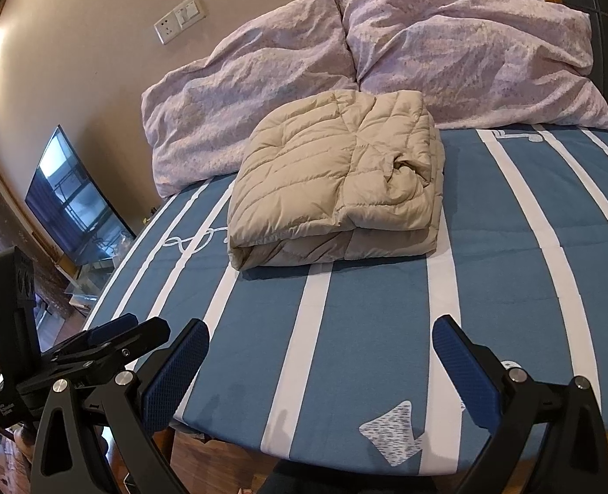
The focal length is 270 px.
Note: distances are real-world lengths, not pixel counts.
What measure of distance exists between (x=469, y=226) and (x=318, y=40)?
0.483 metres

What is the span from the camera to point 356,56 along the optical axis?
1.510ft

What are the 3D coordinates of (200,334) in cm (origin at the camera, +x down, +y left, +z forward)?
(3.6, 4.3, 10.2)

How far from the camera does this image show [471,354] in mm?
73

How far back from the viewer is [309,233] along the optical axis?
10.82 inches

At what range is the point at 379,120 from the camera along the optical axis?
33.3 centimetres

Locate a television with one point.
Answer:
(73,203)

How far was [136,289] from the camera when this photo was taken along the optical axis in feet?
1.493

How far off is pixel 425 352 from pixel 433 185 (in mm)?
177

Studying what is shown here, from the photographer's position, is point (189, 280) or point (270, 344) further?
point (189, 280)

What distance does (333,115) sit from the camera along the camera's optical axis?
36.8 cm

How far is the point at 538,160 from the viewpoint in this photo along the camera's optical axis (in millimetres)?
283

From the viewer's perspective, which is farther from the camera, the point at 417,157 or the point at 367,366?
the point at 417,157

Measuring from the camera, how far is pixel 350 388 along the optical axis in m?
0.200

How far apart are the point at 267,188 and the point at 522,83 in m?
0.483

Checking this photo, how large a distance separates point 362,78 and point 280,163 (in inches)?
13.04

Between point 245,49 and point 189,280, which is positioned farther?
point 245,49

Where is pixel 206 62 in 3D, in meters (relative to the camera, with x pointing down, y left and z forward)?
(-0.456, 0.252, 0.523)
